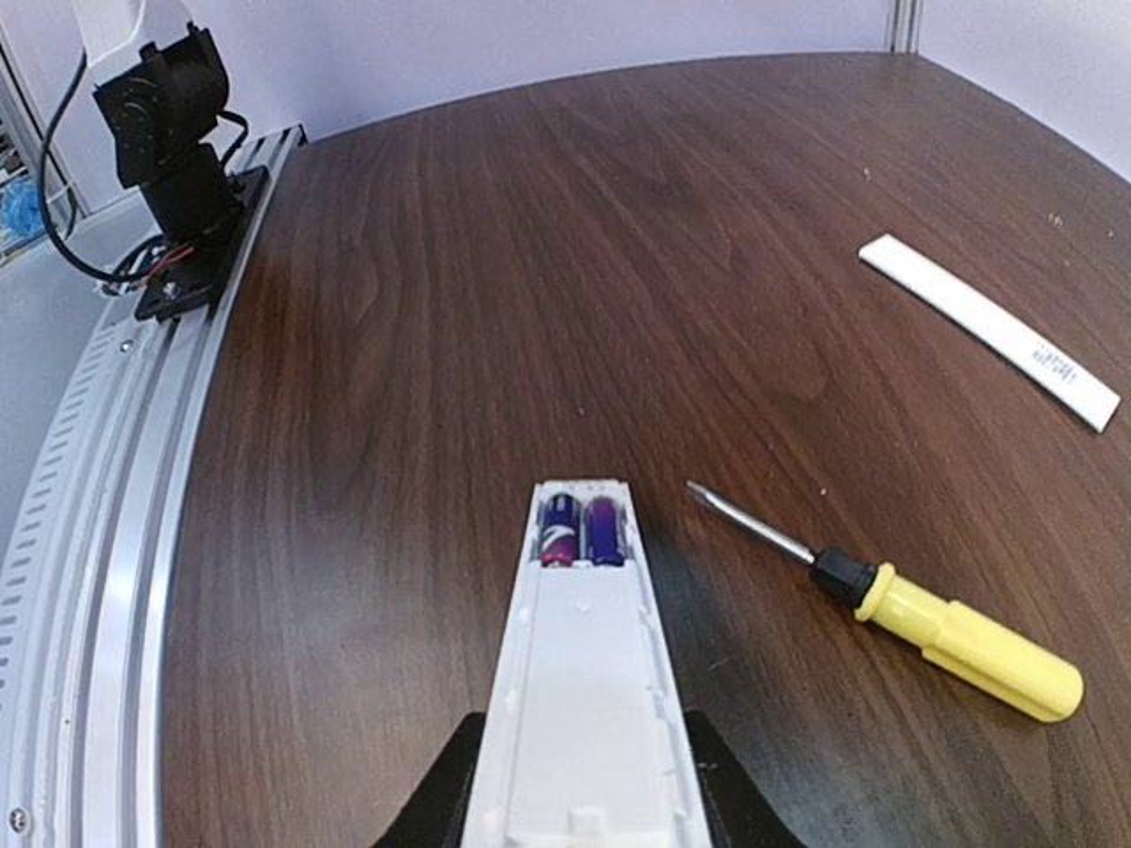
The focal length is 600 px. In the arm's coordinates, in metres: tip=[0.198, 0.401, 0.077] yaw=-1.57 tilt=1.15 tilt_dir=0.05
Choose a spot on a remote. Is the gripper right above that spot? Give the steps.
Remote: pixel (582, 709)
Going straight down, the gripper lands at: (583, 740)
Error right in the picture ≈ 0.002 m
Error up in the picture ≈ 0.002 m
Picture right, in the arm's axes = (cos(yaw), sin(yaw)) = (cos(-1.57), sin(-1.57)) = (0.001, -1.000)
Picture up, in the arm's axes = (-sin(yaw), cos(yaw)) = (1.000, 0.001)
Move = error right × picture right + error up × picture up = 0.002 × (0.001, -1.000) + 0.002 × (1.000, 0.001) = (0.002, -0.002) m
New position = tip + move = (0.198, 0.401) + (0.002, -0.002) = (0.200, 0.399) m
Length of the move = √(0.002² + (-0.002)²) = 0.003 m
Lined up (within 0.02 m)? 0.003 < 0.02, so yes
